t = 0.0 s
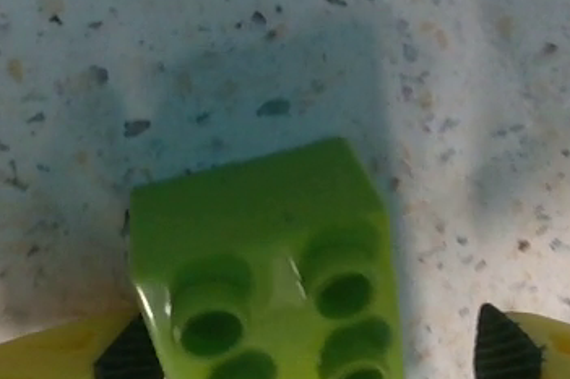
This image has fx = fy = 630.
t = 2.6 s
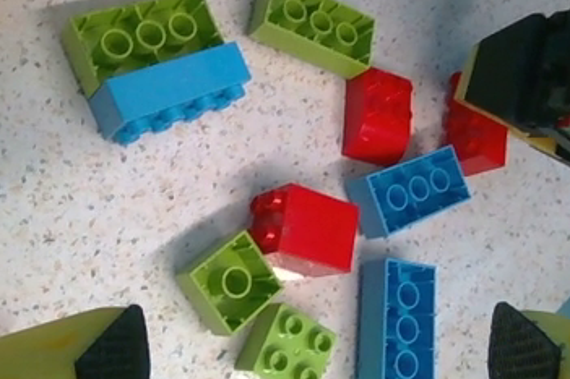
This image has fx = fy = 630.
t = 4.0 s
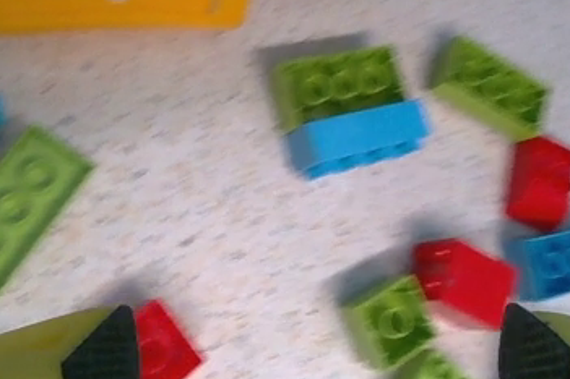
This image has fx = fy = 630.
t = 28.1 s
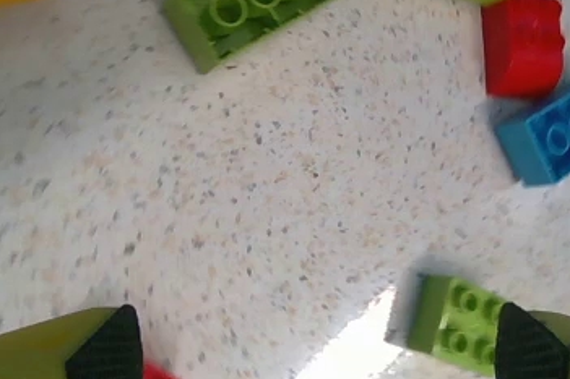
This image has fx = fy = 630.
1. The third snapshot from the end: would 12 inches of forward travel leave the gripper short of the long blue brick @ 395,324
no
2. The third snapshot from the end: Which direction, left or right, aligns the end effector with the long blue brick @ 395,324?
right
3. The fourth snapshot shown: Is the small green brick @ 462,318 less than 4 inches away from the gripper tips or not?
no
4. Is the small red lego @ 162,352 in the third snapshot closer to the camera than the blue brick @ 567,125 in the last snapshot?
yes
